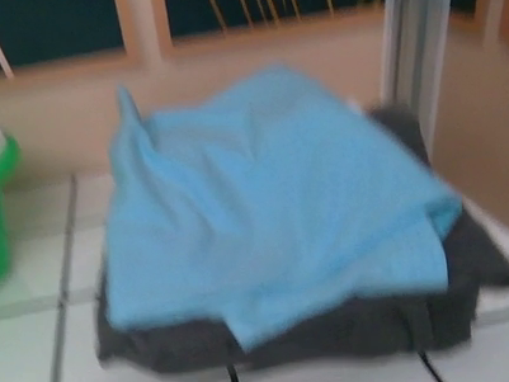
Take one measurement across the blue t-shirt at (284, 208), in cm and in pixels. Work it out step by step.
True size ~ 19.6 cm
Edge pixels: (111, 208), (460, 208)
Apparent size = 460 - 111 = 349 px
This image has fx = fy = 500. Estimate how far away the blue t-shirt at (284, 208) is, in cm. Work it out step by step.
Distance = focal length * true size / apparent size = 500 * 19.6 / 349 = 28.1 cm
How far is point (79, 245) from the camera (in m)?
0.41
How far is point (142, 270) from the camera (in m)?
0.27
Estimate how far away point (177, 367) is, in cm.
26.8
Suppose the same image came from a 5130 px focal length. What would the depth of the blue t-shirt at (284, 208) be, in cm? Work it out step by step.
Distance = focal length * true size / apparent size = 5130 * 19.6 / 349 = 288.1 cm
